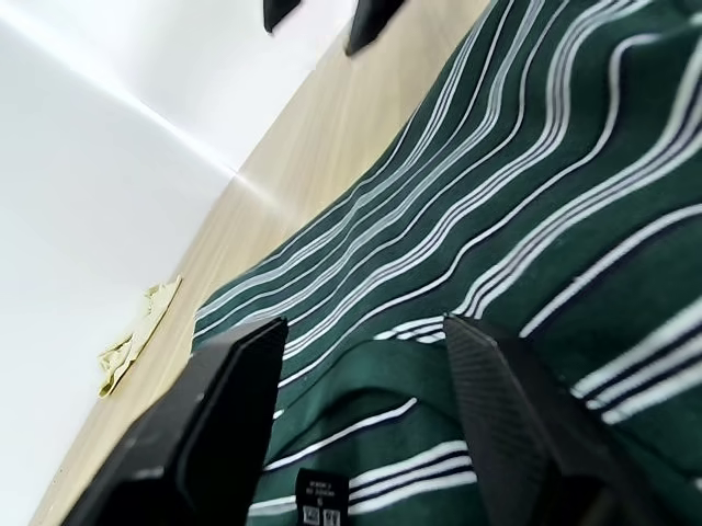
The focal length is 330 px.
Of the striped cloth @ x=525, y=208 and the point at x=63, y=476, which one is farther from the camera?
Probably the point at x=63, y=476.
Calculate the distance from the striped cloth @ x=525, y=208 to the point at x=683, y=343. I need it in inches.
approx 2.5 in
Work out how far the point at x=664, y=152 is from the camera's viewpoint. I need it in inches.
The point at x=664, y=152 sits about 3.5 in away.
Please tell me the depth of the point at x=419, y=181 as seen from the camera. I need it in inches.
Estimated at 7.1 in.
